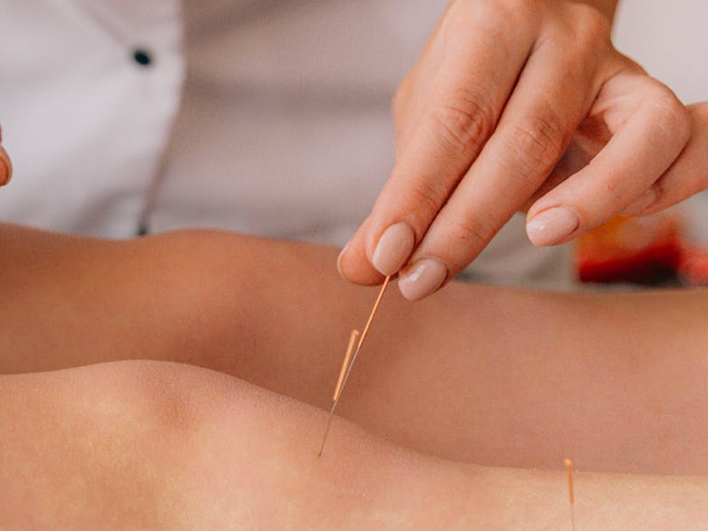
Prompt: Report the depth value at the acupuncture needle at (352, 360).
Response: ~38.2 centimeters

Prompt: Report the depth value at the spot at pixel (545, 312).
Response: ~38.8 centimeters

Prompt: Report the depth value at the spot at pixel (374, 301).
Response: ~39.5 centimeters

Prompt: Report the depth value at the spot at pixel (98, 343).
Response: ~38.3 centimeters

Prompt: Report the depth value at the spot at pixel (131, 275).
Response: ~39.4 centimeters

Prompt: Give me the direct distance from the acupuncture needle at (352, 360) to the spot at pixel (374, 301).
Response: ~2.1 centimeters

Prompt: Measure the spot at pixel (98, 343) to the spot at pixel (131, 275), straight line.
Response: ~2.2 centimeters

